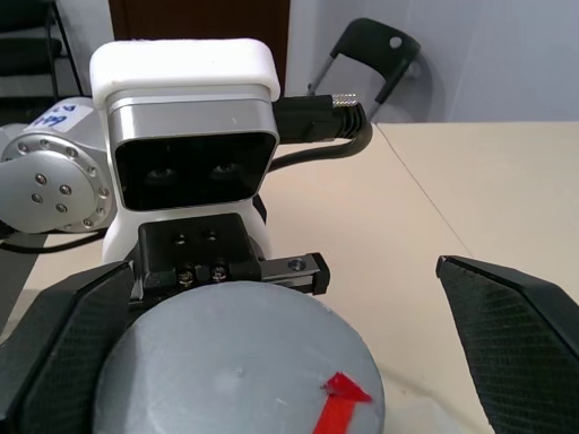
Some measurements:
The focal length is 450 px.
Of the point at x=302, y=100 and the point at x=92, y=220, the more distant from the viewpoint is the point at x=92, y=220.
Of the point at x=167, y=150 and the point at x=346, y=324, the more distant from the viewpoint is the point at x=167, y=150.
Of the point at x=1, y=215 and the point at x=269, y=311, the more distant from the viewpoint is the point at x=1, y=215.
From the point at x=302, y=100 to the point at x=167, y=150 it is 2 in.
